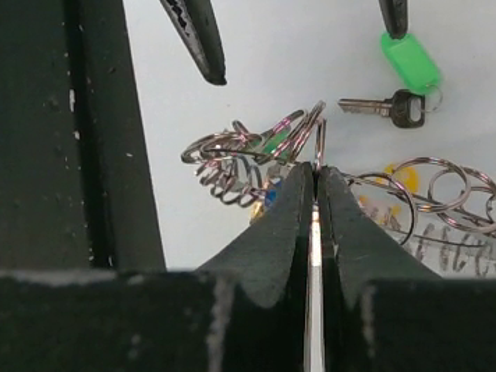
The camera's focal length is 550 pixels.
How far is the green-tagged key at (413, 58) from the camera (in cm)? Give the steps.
Actual span ≈ 2.2 cm
Endpoints: (396, 70), (425, 50)
Apparent span = sqrt((425 - 396)^2 + (70 - 50)^2) = 35 px
Distance from the camera = focal length * actual span / apparent span = 550 * 2.2 / 35 = 34.6 cm
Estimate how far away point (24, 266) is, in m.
0.319
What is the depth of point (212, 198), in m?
0.324
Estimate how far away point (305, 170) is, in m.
0.139
